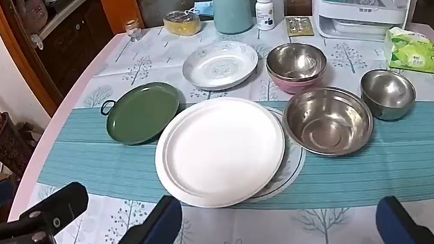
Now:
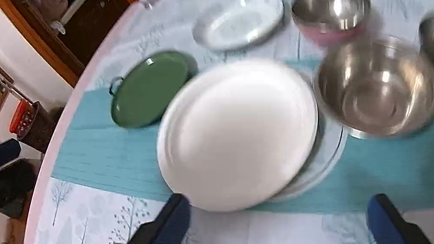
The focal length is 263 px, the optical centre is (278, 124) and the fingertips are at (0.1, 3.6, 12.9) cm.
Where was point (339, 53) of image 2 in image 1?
[301, 98]
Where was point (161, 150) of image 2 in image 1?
[159, 163]
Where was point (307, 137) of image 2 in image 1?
[277, 158]
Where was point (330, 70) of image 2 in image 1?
[294, 111]
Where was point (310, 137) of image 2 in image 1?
[279, 158]
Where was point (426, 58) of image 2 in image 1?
[364, 103]
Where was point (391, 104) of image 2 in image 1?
[337, 135]
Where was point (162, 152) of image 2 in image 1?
[160, 165]
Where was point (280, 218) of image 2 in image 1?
[257, 213]
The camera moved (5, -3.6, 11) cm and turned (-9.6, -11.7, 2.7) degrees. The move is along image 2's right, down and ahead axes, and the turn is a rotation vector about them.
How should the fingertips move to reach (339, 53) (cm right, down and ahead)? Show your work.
In image 1: (301, 98)
Lens distortion: too large to triangulate
Estimated depth ≈ 31.9 cm
Right of the camera ≈ 7.6 cm
Down from the camera ≈ -9.0 cm
From the fingertips = (right, down, depth) − fingertips = (7.6, -9.0, 31.9) − (0.1, 3.6, 12.9) = (7.5, -12.6, 19.0) cm
If I closed now, would that point be between the fingertips? no
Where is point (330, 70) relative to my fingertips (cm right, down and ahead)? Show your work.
In image 1: (294, 111)
Lens distortion: too large to triangulate
Estimated depth ≈ 31.7 cm
Right of the camera ≈ 6.5 cm
Down from the camera ≈ -6.7 cm
From the fingertips = (right, down, depth) − fingertips = (6.5, -6.7, 31.7) − (0.1, 3.6, 12.9) = (6.4, -10.3, 18.8) cm
If I closed now, would that point be between the fingertips? no
